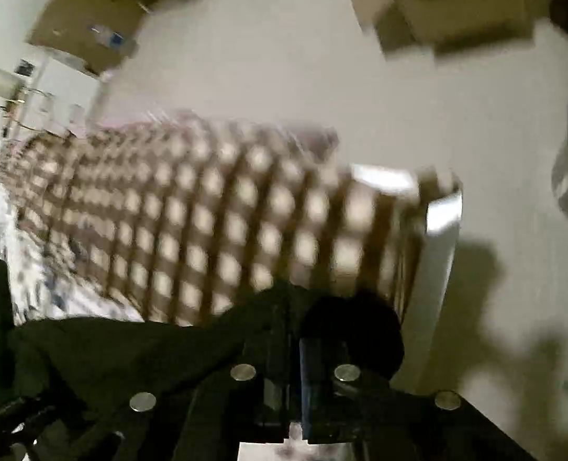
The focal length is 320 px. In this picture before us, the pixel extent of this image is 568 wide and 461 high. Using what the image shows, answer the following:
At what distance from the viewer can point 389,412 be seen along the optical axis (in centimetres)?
6.5

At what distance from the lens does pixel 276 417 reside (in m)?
0.070

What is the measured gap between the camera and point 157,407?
6.8cm

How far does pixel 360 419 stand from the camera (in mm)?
65

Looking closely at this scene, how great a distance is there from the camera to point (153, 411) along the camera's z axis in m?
0.066

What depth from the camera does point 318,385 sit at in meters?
0.078

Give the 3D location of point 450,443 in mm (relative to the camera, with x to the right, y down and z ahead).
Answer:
(36, 48, 53)

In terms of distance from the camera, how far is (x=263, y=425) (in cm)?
6.8

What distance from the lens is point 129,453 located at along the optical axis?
0.051 meters

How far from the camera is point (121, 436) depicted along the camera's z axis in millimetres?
56
